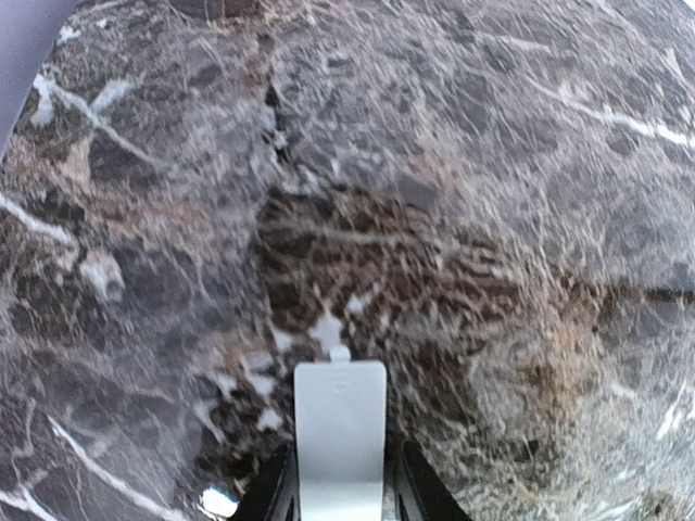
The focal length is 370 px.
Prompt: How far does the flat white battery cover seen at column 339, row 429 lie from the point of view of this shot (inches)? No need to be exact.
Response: Approximately 4 inches

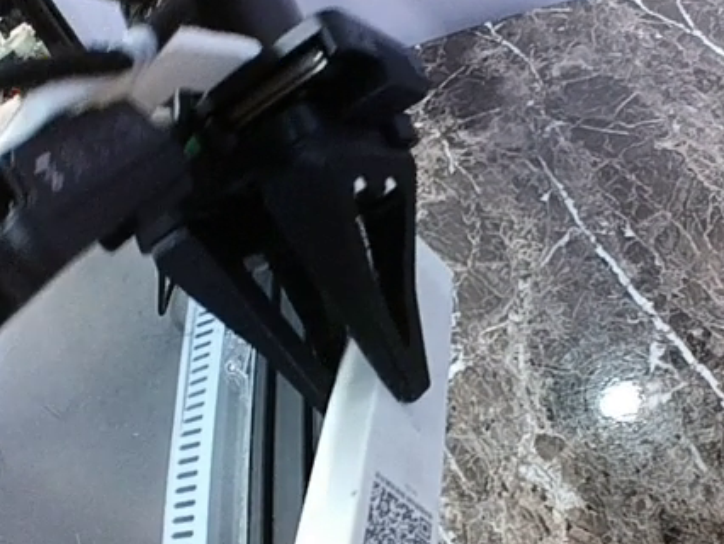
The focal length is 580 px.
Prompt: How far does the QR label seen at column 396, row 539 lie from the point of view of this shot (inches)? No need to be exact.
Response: Approximately 5 inches

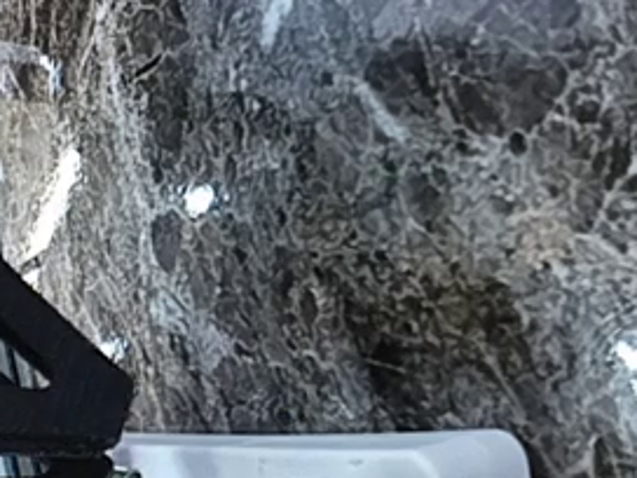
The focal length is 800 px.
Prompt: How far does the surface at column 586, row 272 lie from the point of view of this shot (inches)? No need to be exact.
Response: Approximately 4 inches

